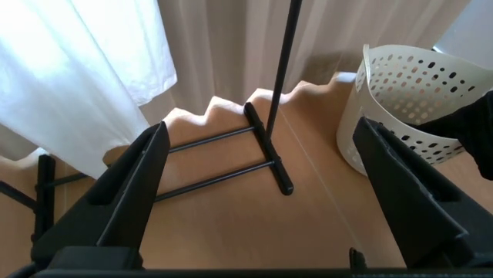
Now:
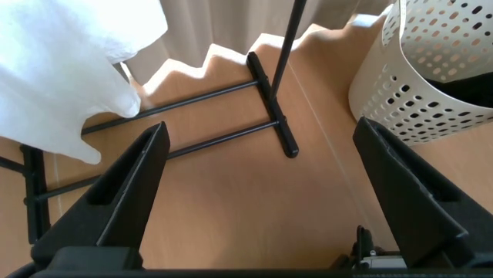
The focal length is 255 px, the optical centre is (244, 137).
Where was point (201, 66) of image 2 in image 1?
[203, 114]
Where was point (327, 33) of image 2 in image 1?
[314, 88]
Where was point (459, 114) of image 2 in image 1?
[429, 146]
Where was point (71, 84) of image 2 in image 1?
[102, 117]
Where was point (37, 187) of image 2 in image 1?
[45, 224]
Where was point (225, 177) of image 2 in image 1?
[225, 213]
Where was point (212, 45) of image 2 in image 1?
[213, 97]
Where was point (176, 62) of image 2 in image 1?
[181, 111]
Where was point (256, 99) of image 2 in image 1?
[253, 142]
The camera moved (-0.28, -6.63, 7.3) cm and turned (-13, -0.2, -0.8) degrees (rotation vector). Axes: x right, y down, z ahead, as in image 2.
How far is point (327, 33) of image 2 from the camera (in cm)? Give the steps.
Match in image 1: (314, 88)
Lens distortion: small
With the camera's turn undone = (314, 88) rotated by (13, 0.2, 0.8) degrees = (321, 25)
Parallax in y = 25 - 33 = -8 px, too small to triangulate
Depth by eye: about 99.6 cm
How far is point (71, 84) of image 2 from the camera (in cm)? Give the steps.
Match in image 1: (102, 117)
Lens distortion: small
With the camera's turn undone = (102, 117) rotated by (13, 0.2, 0.8) degrees = (97, 55)
Parallax in y = 55 - 84 = -29 px
Pixels from centre = 55 - 137 = -82 px
Depth = (focal length * move down - pixels from centre * move ahead) / parallax = (255 * (-6.63) - (-82) * 7.3) / (-29) = (-1690.65 - (-598.6)) / (-29) = -1092.05 / (-29) = 37.7 cm
